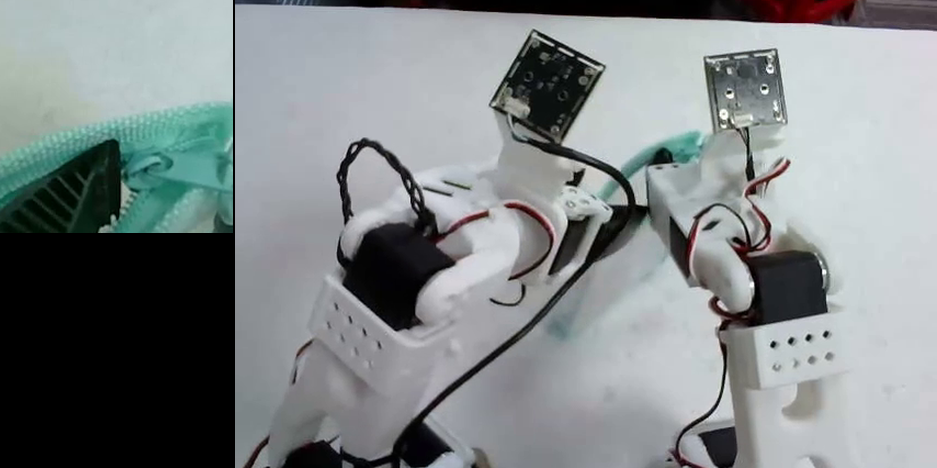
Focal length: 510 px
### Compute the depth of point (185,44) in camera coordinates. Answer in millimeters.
316

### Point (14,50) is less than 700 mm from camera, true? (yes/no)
yes

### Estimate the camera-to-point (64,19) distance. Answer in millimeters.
326

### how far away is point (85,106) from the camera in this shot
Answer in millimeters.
310

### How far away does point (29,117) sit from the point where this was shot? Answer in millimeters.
311

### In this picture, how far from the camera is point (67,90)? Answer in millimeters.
314

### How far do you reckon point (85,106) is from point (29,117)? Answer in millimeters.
34

